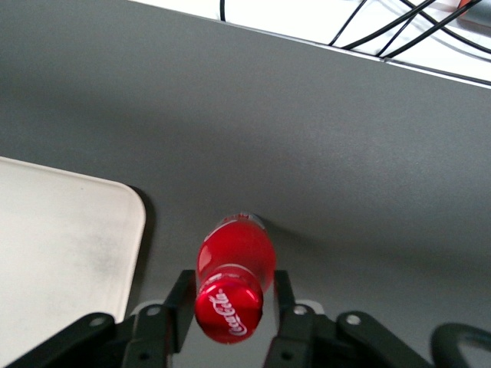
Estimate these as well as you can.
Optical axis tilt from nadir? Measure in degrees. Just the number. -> 2
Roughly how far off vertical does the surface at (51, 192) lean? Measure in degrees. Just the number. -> 90
